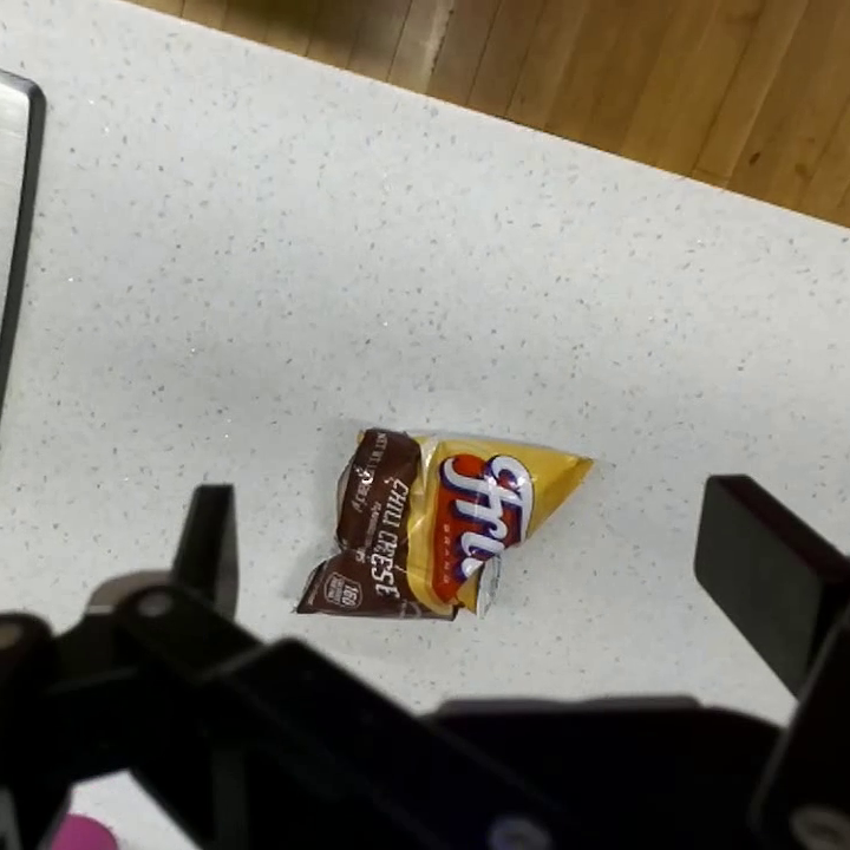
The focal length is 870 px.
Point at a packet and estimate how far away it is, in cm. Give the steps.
Position in the image: (446, 497)
Opposite edges: (436, 617), (453, 436)
Size in pixels = √((453 − 436)² + (617 − 436)²) = 182 px
Real size ≈ 9.1 cm
Depth = focal length × real size ÷ size in pixels = 870 × 9.1 ÷ 182 = 43.5 cm
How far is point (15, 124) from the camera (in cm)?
38.4
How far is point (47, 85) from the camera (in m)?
0.39
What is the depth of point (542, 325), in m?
0.44
